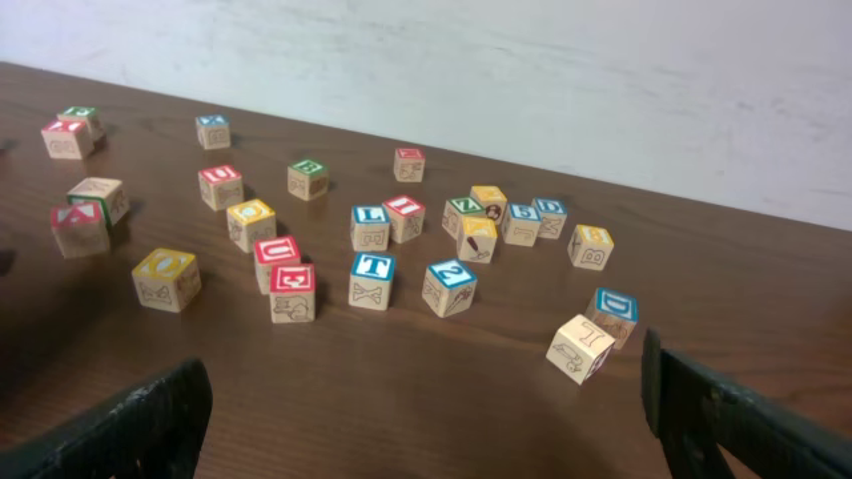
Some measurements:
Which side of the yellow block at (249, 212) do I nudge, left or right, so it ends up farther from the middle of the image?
right
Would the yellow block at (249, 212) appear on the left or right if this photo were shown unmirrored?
left
